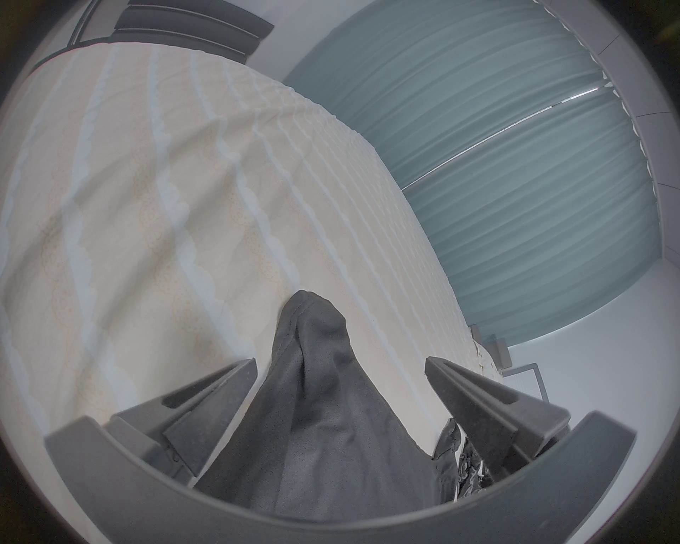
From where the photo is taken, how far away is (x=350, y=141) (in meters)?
0.606

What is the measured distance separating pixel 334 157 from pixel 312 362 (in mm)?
420

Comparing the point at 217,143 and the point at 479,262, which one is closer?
the point at 217,143

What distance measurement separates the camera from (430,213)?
48.94 inches

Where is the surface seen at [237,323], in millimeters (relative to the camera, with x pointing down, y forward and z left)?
(35, 113, 69)

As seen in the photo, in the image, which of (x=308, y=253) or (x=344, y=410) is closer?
(x=344, y=410)

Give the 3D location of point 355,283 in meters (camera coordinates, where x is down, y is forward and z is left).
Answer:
(0.016, 0.242, -0.022)

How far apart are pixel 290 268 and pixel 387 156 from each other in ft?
4.662

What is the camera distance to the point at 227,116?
160 millimetres

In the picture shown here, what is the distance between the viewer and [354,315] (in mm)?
213

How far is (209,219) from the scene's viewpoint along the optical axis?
120mm

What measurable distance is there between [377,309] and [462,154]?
137.4cm

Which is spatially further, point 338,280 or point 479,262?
point 479,262

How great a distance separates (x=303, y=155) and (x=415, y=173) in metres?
1.207

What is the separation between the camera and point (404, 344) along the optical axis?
0.282 metres

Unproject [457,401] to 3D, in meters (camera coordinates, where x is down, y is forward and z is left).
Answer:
(0.056, 0.060, -0.050)

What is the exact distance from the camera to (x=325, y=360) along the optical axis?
14.2 cm

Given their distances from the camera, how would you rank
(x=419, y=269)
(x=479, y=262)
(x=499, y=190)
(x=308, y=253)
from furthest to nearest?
(x=479, y=262)
(x=499, y=190)
(x=419, y=269)
(x=308, y=253)

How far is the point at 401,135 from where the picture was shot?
3.666 ft

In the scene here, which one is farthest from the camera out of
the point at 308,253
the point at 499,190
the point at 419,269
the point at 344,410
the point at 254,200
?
the point at 499,190

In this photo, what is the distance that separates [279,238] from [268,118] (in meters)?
0.232

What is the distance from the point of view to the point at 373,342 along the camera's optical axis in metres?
0.221

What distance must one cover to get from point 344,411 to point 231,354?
104mm
